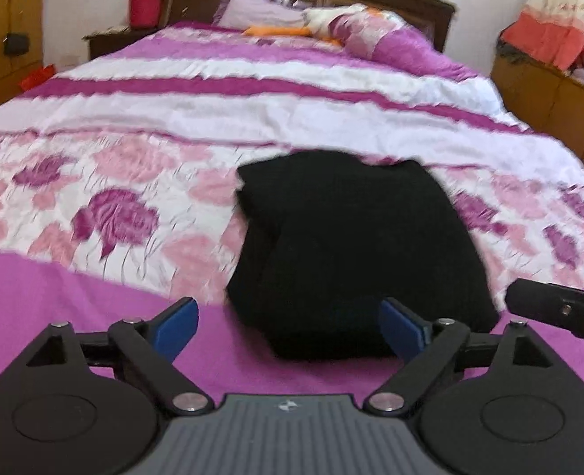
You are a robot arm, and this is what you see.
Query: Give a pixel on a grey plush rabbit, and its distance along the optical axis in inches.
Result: I can't tell, because I don't see any grey plush rabbit.
Query: Estimate the distance between the camera and the floral bedspread at (x=68, y=195). Give it in inches.
Result: 11.8 inches.
Query: Locate the folded black garment with one point.
Result: (x=348, y=249)
